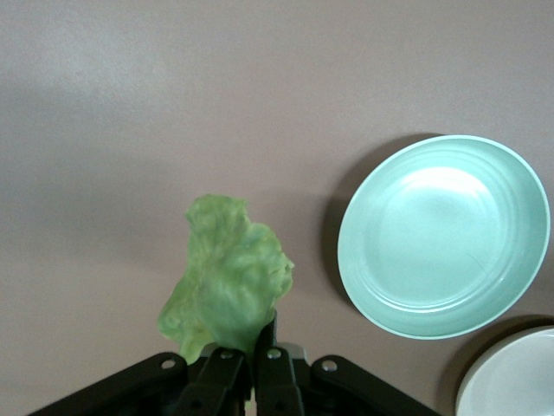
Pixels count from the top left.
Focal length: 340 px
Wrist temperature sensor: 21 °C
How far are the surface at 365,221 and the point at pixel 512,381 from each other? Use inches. 10.4
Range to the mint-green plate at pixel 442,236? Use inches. 12.8
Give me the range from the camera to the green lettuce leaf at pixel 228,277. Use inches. 4.9
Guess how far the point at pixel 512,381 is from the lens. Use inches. 14.7
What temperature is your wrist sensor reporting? 21 °C
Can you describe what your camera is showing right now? Your black gripper is holding a green lettuce leaf over a plain beige-grey surface, with a mint-green plate and part of a white dish on the right.
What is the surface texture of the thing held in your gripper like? It is crinkled and wavy, like a ruffled leaf.
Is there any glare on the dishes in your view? Yes, a bright reflection on one.
